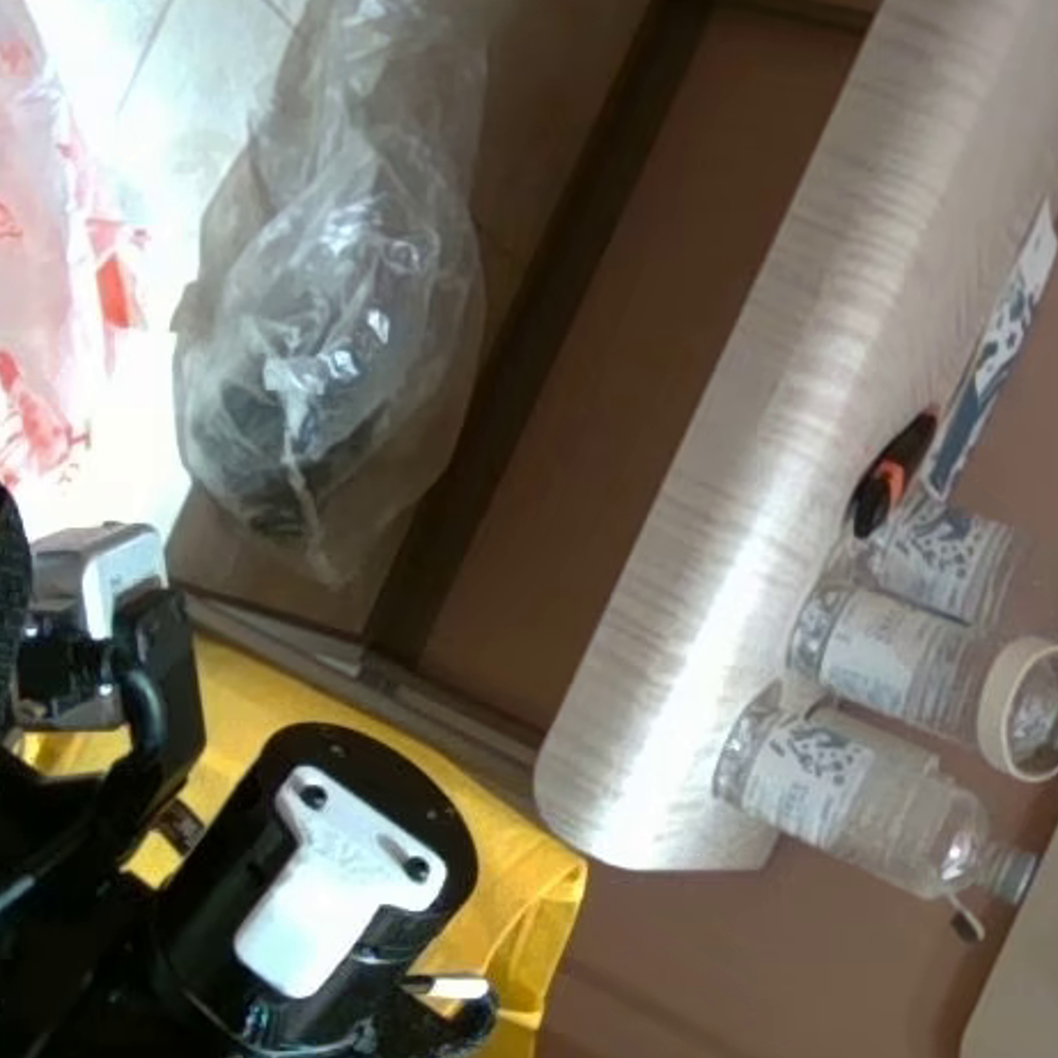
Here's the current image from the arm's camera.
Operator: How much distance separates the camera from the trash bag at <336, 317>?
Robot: Around 862 mm.
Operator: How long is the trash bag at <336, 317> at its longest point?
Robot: Around 359 mm.
